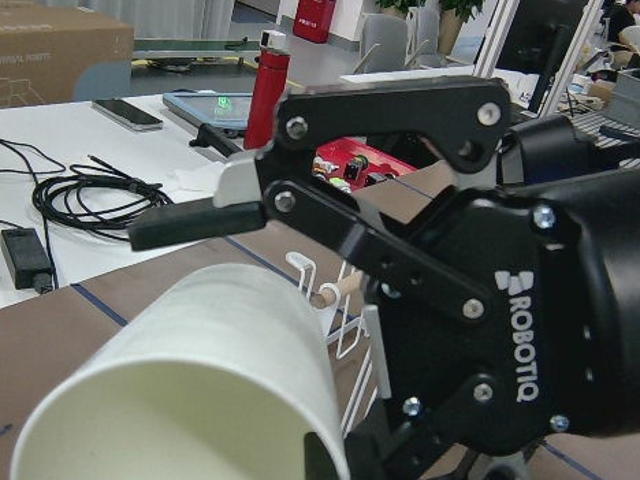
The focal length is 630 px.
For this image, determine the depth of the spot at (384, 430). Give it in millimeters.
The camera is 189mm from the spot at (384, 430).
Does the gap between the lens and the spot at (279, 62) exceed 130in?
nope
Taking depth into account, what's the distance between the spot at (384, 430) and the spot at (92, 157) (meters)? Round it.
1.00m
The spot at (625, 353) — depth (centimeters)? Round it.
The spot at (625, 353) sits about 15cm away.
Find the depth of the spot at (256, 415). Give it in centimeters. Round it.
It's about 20cm away.
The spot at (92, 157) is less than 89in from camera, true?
yep
